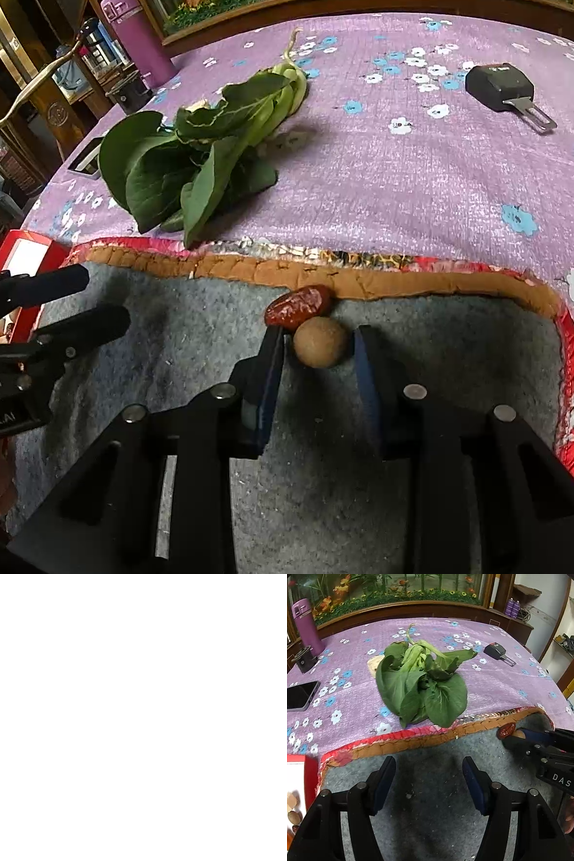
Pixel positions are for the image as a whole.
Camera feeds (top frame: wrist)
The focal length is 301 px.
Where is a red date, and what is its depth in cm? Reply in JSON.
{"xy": [298, 305], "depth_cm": 12.4}
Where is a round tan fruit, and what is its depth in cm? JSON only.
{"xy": [321, 342], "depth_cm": 10.9}
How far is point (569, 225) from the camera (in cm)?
12.7
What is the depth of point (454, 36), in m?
0.261
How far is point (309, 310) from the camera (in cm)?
12.3
